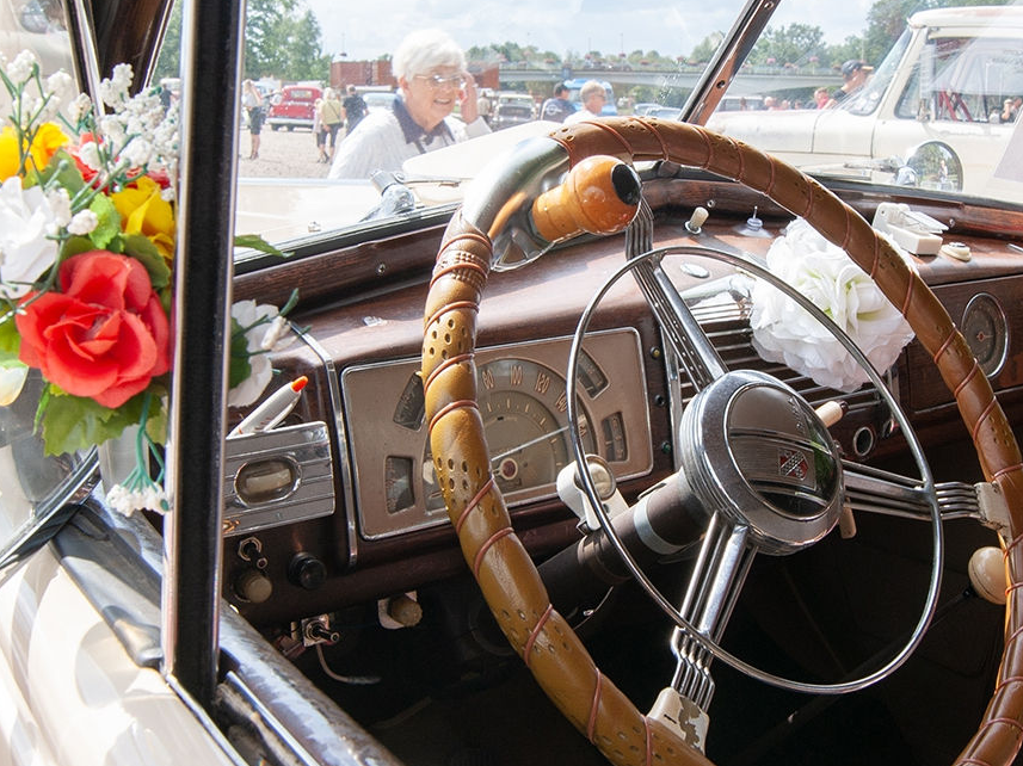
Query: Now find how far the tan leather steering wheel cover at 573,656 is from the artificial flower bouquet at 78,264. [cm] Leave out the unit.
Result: 30.5
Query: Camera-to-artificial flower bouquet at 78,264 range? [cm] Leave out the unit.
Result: 63.8
